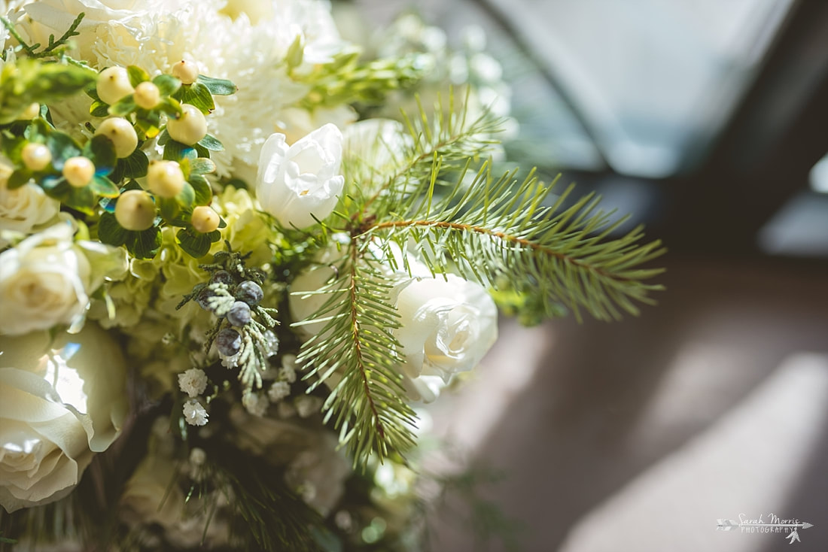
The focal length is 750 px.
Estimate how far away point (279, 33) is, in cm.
26.2
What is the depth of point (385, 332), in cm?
22.0
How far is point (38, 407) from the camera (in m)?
0.219
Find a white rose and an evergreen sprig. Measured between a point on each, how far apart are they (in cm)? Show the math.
White rose: pixel (442, 330), depth ≈ 22.5 cm
Evergreen sprig: pixel (529, 245), depth ≈ 22.9 cm
Difference in the image plane ≈ 3.7 cm
Depth difference = 22.9 − 22.5 = 0.4 cm
Total distance = √(difference in the image plane² + depth difference²) = √(3.7² + 0.4²) = 3.7 cm
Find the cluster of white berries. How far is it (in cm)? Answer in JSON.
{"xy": [127, 141], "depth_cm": 20.5}
